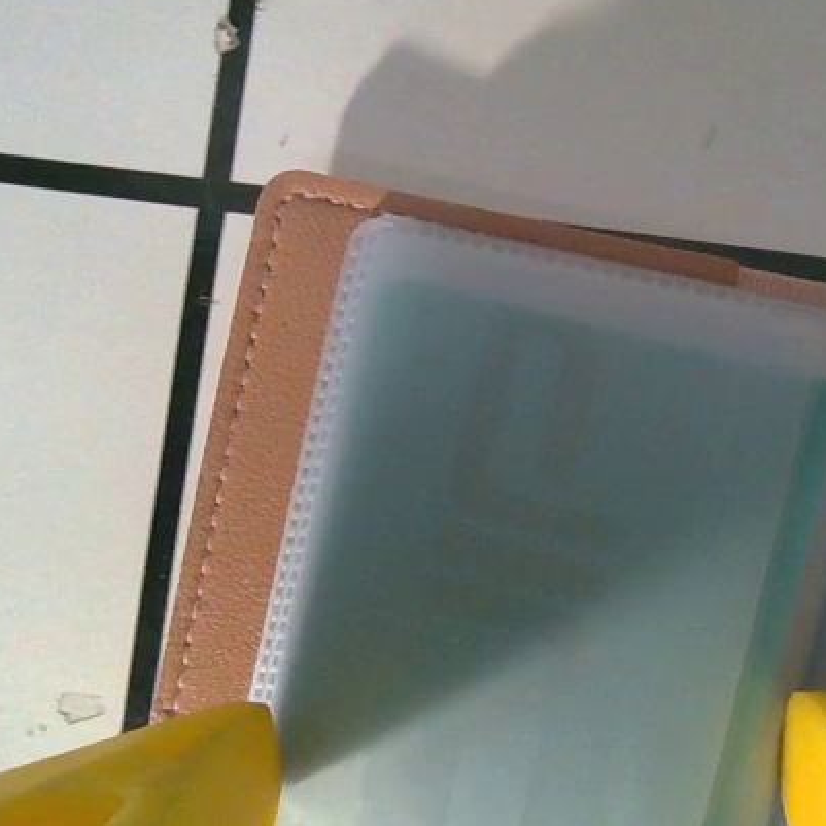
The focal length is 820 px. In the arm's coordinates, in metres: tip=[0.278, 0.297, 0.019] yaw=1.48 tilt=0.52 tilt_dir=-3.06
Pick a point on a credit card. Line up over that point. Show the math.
Credit card: at (553, 598)
Spot straight below the gripper: (526, 743)
Offset right in the image ≈ 0.003 m
Offset up in the image ≈ 0.016 m
Image right, in the arm's axes = (cos(yaw), sin(yaw)) = (cos(1.48), sin(1.48)) = (0.091, 0.996)
Image up, in the arm's axes = (-sin(yaw), cos(yaw)) = (-0.996, 0.091)
Move = offset right × image right + offset up × image up = 0.003 × (0.091, 0.996) + 0.016 × (-0.996, 0.091) = (-0.016, 0.004) m
Target = tip + move = (0.278, 0.297) + (-0.016, 0.004) = (0.262, 0.301) m
Length of the move = √((-0.016)² + 0.004²) = 0.016 m
Lined up before the move (within 0.02 m)? 0.016 < 0.02, so yes
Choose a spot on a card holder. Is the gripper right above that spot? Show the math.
Card holder: at (262, 478)
Spot straight below the gripper: (526, 743)
Offset right in the image ≈ -0.033 m
Offset up in the image ≈ 0.031 m
Image right, in the arm's axes = (cos(yaw), sin(yaw)) = (cos(1.48), sin(1.48)) = (0.091, 0.996)
Image up, in the arm's axes = (-sin(yaw), cos(yaw)) = (-0.996, 0.091)
Move = offset right × image right + offset up × image up = -0.033 × (0.091, 0.996) + 0.031 × (-0.996, 0.091) = (-0.034, -0.030) m
Target = tip + move = (0.278, 0.297) + (-0.034, -0.030) = (0.244, 0.267) m
Length of the move = √((-0.034)² + (-0.030)²) = 0.045 m
Lined up (within 0.02 m)? 0.045 ≥ 0.02, so no
